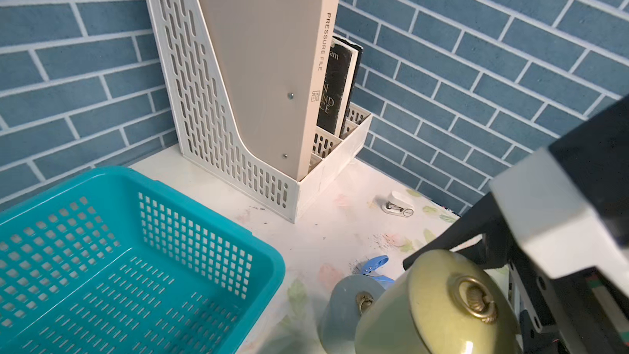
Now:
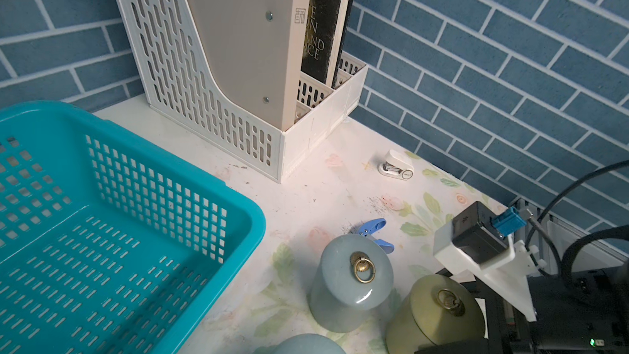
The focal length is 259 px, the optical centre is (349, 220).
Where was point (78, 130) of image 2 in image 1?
[133, 188]
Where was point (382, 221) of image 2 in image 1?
[385, 258]
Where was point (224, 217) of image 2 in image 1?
[249, 261]
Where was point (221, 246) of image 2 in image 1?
[245, 284]
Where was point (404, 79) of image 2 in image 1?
[405, 126]
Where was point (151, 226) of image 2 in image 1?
[185, 265]
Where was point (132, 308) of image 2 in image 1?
[168, 339]
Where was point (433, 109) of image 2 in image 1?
[431, 152]
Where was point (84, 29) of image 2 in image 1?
[134, 96]
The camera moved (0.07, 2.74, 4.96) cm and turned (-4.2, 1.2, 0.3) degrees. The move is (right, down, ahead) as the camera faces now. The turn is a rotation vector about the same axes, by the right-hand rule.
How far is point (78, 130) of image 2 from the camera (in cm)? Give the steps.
Match in image 1: (133, 188)
Lens distortion: small
With the camera's turn undone = (133, 188) rotated by (4.2, -1.2, -0.3) degrees = (121, 169)
Parallax in x = 121 - 78 = 43 px
Pixels from centre = 121 - 349 = -228 px
Depth = (focal length × move right - pixels from centre × move ahead) / parallax = (259 × 0.07 - (-228) × 4.96) / 43 = (18.13 - (-1130.88)) / 43 = 1149.01 / 43 = 26.7 cm
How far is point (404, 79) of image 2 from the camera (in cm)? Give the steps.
Match in image 1: (405, 126)
Lens distortion: small, but non-square pixels can throw off triangulation
Depth ≈ 55.0 cm
